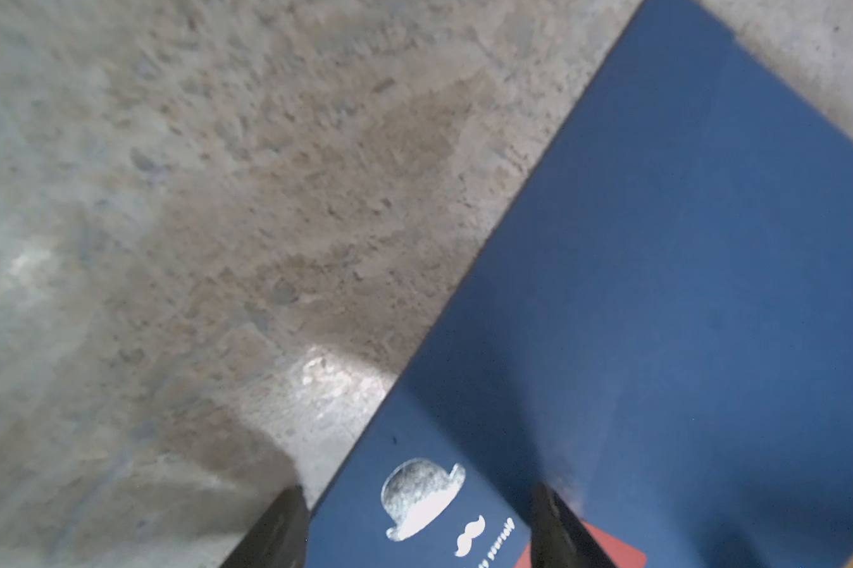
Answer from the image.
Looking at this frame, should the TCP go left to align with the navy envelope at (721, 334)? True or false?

False

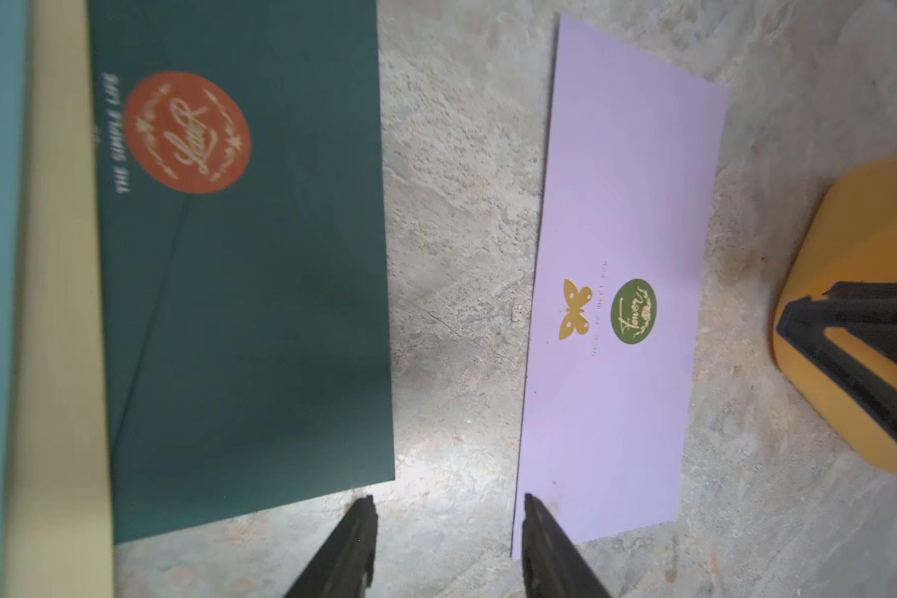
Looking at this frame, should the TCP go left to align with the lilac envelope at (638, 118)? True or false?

False

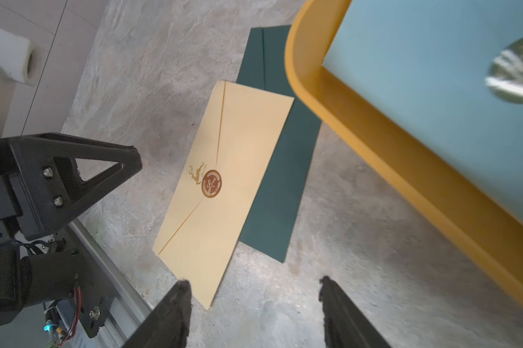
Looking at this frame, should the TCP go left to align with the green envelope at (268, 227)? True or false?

False

